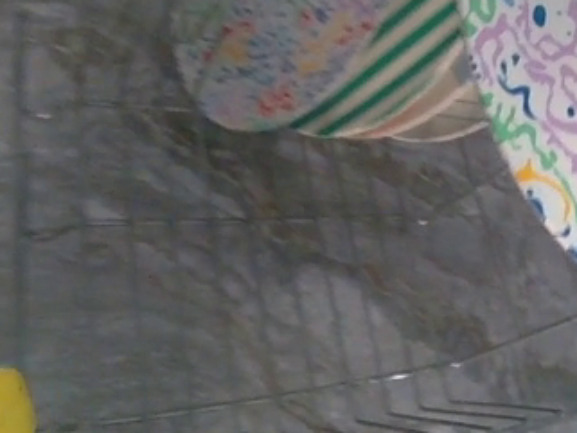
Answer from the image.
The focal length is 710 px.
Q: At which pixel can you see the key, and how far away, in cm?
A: I don't see the key anywhere in the frame.
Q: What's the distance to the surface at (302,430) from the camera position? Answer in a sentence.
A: The surface at (302,430) sits about 45.8 cm away.
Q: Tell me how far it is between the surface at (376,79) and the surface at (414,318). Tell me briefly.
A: Best guess: 19.0 cm.
